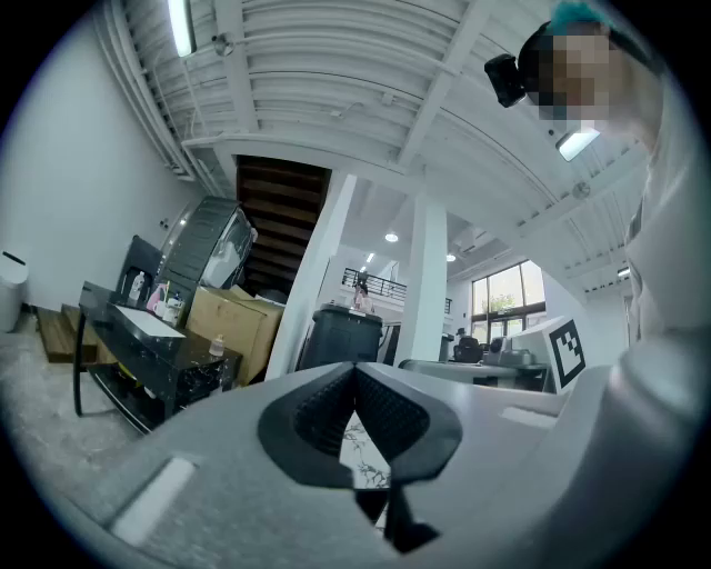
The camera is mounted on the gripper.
From the camera, how far is the point at column 308, row 213 (feet)? No need to be exact. Just the number. Answer: 7
Between the point at column 308, row 213 and the point at column 396, row 170, how far is it (feet)? No need to be exact. Just the number. Answer: 4
I need to know if the point at column 327, row 349 is closer than 6 ft to the camera. True or false? Answer: True
How far is the point at column 212, row 177 from where the picture was taken (feet)? No need to be exact. Just the number. Answer: 6
Which is farther from the spot the photo was taken from, the point at column 481, row 378 or the point at column 201, row 285? Answer: point at column 201, row 285
